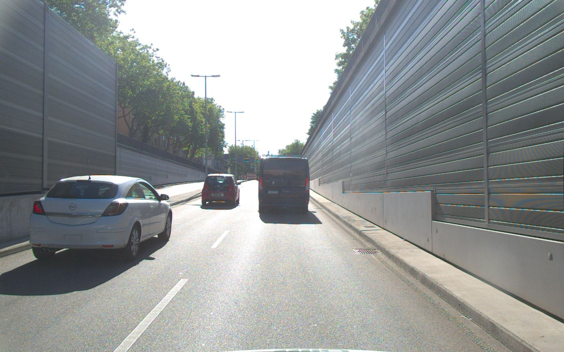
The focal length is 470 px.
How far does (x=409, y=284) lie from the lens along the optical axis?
6.85 m

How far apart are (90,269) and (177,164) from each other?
59106 millimetres

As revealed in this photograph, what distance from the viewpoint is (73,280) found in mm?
6830

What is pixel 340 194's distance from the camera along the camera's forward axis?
852 inches

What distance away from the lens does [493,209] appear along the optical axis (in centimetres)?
626

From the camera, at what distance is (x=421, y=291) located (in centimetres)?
646

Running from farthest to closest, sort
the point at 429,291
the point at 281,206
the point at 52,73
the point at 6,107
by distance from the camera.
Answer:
1. the point at 281,206
2. the point at 52,73
3. the point at 6,107
4. the point at 429,291

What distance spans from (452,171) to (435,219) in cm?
111

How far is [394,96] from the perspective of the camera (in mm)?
11572

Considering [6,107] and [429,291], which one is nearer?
[429,291]

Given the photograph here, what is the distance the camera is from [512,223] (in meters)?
5.77

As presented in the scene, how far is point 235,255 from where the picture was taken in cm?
909

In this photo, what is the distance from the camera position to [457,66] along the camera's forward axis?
749 centimetres

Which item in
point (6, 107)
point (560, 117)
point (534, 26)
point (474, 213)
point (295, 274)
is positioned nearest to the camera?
point (560, 117)

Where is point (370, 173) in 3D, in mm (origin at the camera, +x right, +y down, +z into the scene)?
(2601, 17, 14639)

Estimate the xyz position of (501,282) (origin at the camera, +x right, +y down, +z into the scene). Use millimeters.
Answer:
(2706, 1315, 5971)

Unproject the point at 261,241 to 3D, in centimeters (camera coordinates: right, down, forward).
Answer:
(-58, 152, 1106)

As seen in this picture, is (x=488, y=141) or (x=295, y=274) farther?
(x=295, y=274)

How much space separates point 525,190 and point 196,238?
25.5ft

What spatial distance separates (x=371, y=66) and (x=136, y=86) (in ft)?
159

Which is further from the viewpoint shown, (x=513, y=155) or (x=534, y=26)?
(x=513, y=155)

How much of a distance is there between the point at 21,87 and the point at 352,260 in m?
7.76

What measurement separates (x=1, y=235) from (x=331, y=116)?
18373 mm
